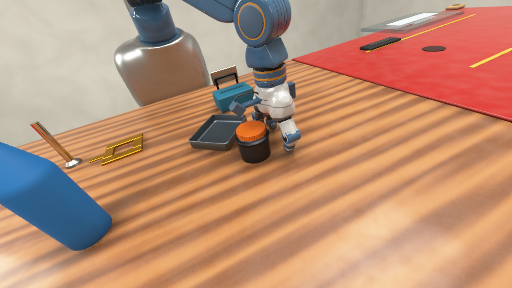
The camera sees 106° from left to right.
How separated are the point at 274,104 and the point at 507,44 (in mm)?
905

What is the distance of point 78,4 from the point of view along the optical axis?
1895mm

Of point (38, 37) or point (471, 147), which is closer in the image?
point (471, 147)

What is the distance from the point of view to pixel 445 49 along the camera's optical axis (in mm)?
709

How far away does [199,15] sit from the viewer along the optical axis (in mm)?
2348

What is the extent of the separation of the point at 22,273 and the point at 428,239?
1.897 ft

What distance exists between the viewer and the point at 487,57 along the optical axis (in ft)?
1.974

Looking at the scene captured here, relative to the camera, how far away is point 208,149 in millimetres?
468

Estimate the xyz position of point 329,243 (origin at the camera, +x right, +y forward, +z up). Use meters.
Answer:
(0.097, 0.259, -0.132)

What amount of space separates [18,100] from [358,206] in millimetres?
3211

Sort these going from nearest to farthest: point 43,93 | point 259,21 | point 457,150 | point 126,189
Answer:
point 259,21, point 457,150, point 126,189, point 43,93

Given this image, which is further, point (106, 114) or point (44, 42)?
point (106, 114)

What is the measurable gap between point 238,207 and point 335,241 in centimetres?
15.3

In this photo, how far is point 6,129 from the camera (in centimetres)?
211.4

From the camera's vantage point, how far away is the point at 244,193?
34.9cm

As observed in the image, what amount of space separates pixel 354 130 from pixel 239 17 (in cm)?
32.8

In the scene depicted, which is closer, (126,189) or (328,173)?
(328,173)

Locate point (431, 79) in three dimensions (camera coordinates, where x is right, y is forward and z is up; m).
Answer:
(0.494, 0.550, 0.182)

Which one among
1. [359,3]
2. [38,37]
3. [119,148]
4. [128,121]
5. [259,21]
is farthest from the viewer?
[359,3]

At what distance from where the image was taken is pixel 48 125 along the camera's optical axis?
7.381 feet

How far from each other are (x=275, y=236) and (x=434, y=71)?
689mm

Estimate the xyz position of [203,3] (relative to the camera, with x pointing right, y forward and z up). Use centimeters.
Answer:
(-8.3, 31.0, 22.2)

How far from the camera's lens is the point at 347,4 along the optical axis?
10.167 ft
